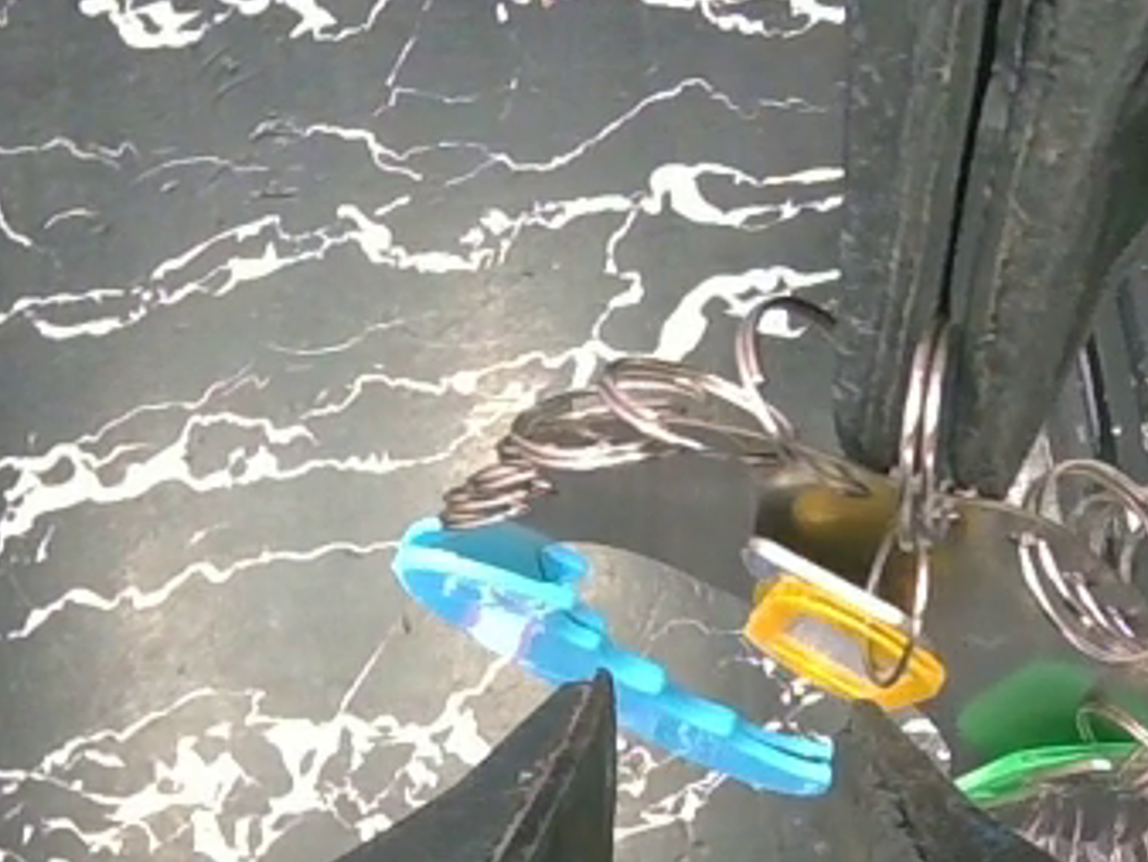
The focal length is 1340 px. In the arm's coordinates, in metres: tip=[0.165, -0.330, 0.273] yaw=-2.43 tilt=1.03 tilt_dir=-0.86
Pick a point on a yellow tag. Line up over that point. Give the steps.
Yellow tag: pixel (843, 638)
Spot straight below the gripper: (723, 747)
Error right in the picture ≈ 0.014 m
Error up in the picture ≈ 0.009 m
Picture right, in the arm's axes = (cos(yaw), sin(yaw)) = (cos(-2.43), sin(-2.43)) = (-0.757, -0.653)
Picture up, in the arm's axes = (-sin(yaw), cos(yaw)) = (0.653, -0.757)
Move = error right × picture right + error up × picture up = 0.014 × (-0.757, -0.653) + 0.009 × (0.653, -0.757) = (-0.005, -0.016) m
Goal = tip + move = (0.165, -0.330) + (-0.005, -0.016) = (0.160, -0.346) m
Distance to move = √((-0.005)² + (-0.016)²) = 0.017 m
Lined up before the move (within 0.02 m)? 0.017 < 0.02, so yes
